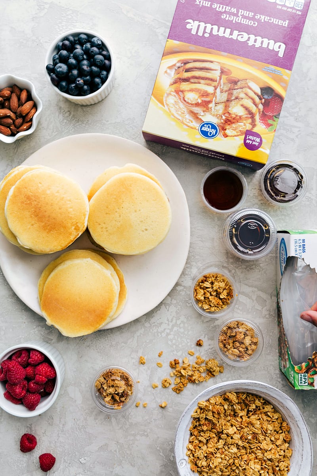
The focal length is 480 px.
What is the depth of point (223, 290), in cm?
61.5
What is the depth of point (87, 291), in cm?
57.6
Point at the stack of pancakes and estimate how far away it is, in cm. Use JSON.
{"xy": [128, 210], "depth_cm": 56.6}
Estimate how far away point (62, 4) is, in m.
0.632
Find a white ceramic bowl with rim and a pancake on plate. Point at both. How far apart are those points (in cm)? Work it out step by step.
White ceramic bowl with rim: at (92, 95), depth ~ 58.9 cm
Pancake on plate: at (46, 211), depth ~ 55.9 cm
Offset in the image plane ~ 15.3 cm
Depth offset = 58.9 - 55.9 = 3.0 cm
Straight-line distance = sqrt(offset in the image plane**2 + depth offset**2) = sqrt(15.3**2 + 3.0**2) = 15.6 cm
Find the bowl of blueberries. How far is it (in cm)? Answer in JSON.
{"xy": [80, 67], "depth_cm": 57.7}
